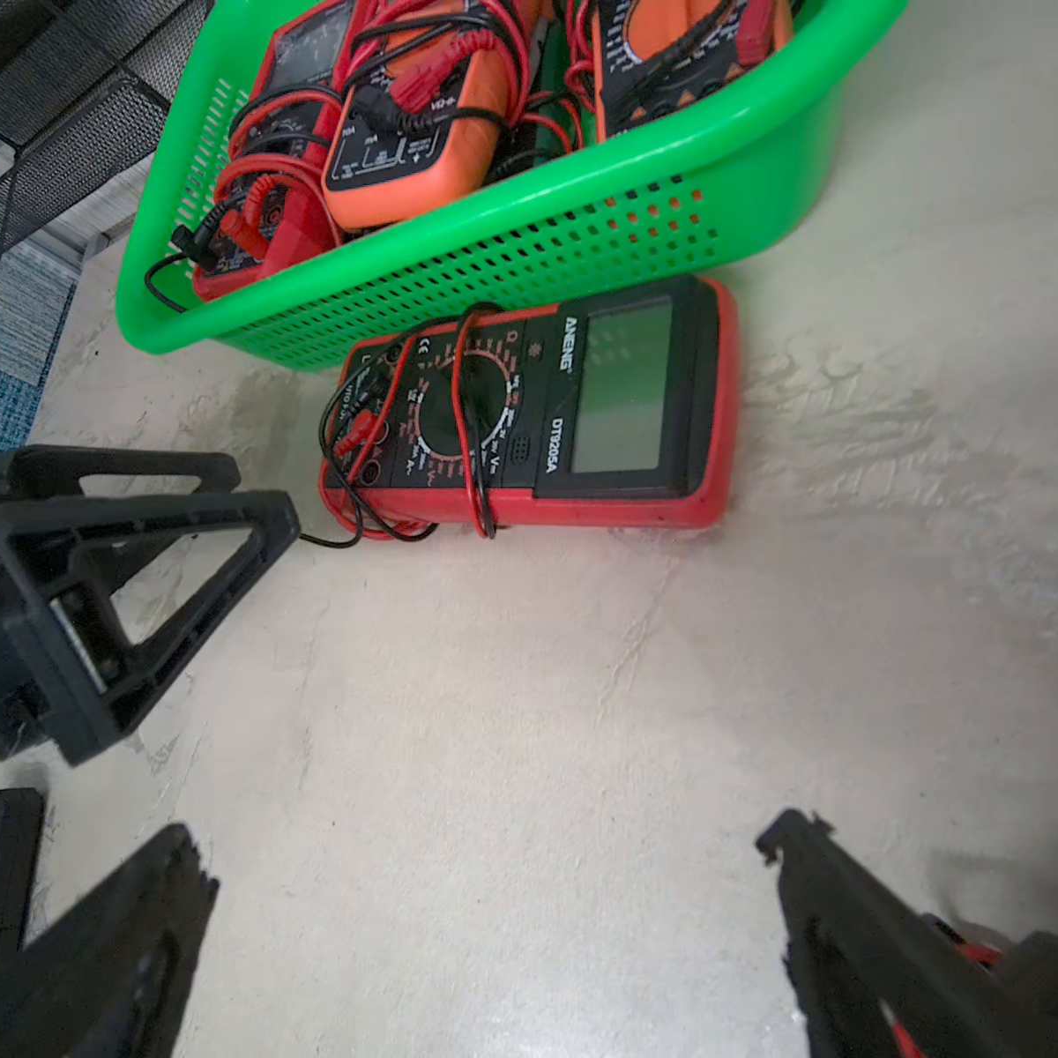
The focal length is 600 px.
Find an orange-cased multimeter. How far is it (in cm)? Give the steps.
Pixel: (446, 53)
Opposite edges: (346, 93), (505, 129)
Size in the image = √((505 - 346)² + (129 - 93)²) = 163 px
True size ≈ 7.1 cm
Depth = focal length × true size / size in the image = 600 × 7.1 / 163 = 26.1 cm
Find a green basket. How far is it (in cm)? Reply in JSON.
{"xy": [681, 196], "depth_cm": 19.8}
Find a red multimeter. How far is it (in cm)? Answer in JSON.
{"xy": [270, 226], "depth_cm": 29.2}
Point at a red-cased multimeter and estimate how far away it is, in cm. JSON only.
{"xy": [599, 383], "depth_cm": 22.5}
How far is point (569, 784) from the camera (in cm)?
22.5
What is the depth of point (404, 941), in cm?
24.3
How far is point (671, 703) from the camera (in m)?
0.21
